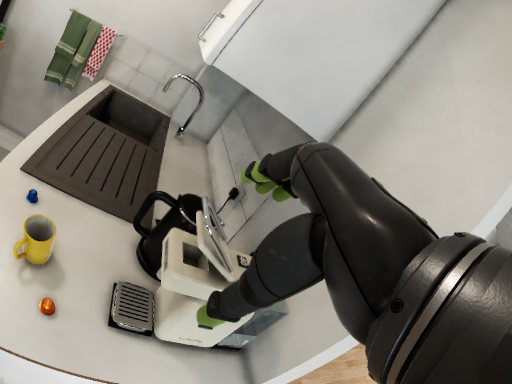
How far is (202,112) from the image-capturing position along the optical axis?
157.1 cm

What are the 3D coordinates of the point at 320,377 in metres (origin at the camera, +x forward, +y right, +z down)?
(1.893, 0.565, 1.625)

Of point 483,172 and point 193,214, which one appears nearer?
point 483,172

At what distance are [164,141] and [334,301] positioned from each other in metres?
1.362

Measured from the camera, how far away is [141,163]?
1.031 metres

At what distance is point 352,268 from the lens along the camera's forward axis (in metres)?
0.075

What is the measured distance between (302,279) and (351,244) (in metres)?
0.030

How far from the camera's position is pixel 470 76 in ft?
1.398

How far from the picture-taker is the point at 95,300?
493 mm

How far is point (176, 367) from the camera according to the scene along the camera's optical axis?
49.6 cm

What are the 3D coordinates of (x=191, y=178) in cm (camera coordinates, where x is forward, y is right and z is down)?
(122.9, -30.4, -6.4)

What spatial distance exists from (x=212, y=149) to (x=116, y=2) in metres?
1.136

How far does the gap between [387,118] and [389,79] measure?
14.5 centimetres

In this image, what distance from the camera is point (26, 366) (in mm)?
340

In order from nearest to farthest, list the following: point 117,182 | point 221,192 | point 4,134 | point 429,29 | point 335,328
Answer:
point 335,328
point 429,29
point 117,182
point 221,192
point 4,134

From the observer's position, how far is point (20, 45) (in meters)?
1.087

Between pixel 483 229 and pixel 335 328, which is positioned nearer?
pixel 483 229

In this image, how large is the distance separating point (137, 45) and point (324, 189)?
1.722m

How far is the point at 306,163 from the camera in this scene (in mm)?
125

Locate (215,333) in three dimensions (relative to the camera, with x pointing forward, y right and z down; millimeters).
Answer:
(533, -90, 316)

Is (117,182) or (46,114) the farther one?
(46,114)

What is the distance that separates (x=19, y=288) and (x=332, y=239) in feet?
2.019

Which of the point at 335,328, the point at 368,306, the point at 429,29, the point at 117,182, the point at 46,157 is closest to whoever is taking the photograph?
the point at 368,306
